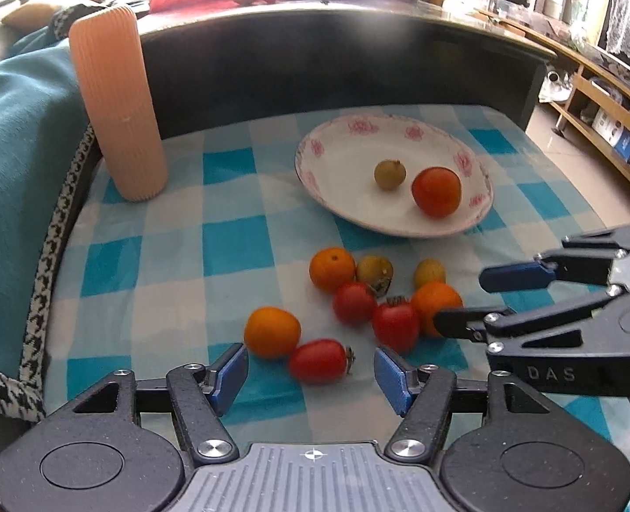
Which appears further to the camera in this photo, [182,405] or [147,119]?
[147,119]

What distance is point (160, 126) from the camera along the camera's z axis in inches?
13.19

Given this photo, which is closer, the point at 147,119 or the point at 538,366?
the point at 538,366

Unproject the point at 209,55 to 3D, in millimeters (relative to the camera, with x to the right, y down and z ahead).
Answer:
(-108, -210, 283)

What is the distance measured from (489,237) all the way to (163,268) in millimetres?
273

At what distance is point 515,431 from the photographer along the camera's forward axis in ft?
0.193

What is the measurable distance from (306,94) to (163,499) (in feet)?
1.274

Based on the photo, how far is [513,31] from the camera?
1.095 metres

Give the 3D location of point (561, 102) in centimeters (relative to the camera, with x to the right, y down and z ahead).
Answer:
(102.4, -66.2, 96.9)

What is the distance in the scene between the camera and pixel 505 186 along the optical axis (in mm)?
307

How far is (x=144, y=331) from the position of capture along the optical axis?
0.649 feet

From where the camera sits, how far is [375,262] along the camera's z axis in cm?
21.6

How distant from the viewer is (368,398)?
0.179 metres

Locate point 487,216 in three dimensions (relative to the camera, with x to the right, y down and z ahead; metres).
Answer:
(0.162, -0.039, 0.278)

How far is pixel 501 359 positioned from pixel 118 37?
11.79 inches

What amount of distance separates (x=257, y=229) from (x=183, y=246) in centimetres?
6.2

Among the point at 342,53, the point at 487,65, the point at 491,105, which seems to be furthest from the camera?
the point at 491,105

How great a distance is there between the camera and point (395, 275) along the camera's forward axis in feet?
0.772

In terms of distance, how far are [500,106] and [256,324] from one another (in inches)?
18.82

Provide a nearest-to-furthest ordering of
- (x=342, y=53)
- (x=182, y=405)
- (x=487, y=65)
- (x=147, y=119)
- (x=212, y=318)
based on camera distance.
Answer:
(x=182, y=405) < (x=212, y=318) < (x=147, y=119) < (x=342, y=53) < (x=487, y=65)

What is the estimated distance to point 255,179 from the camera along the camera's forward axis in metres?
0.301

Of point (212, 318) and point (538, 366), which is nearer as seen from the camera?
point (538, 366)

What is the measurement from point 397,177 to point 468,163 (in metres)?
0.084
